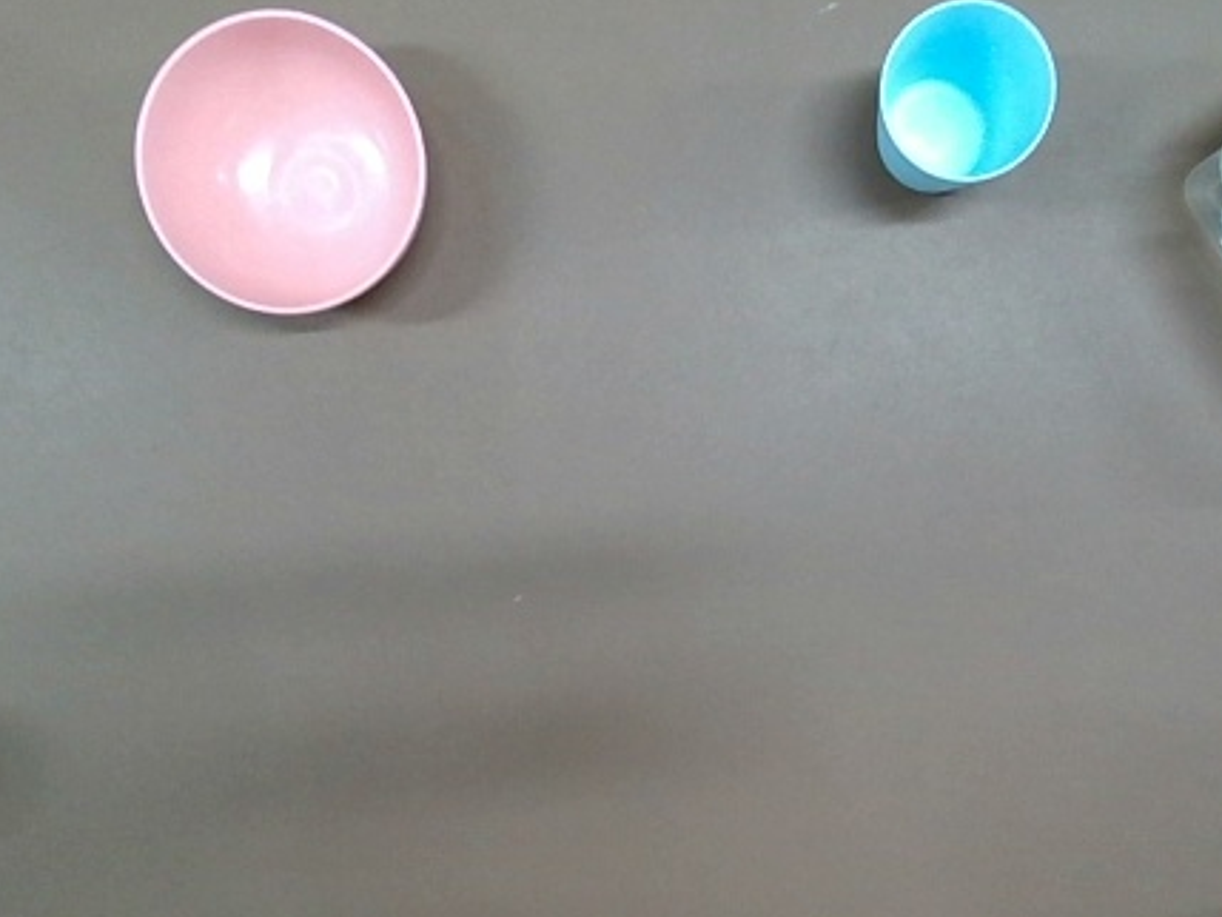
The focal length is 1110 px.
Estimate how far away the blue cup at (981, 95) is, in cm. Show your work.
Actual size ≈ 8.5 cm
Opposite edges: (881, 95), (1055, 95)
Size in the image = 1055 - 881 = 174 px
Depth = focal length × actual size / size in the image = 1110 × 8.5 / 174 = 54.2 cm
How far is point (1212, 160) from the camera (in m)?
0.54
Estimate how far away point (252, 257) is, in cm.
54.8
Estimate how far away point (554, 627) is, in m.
0.59
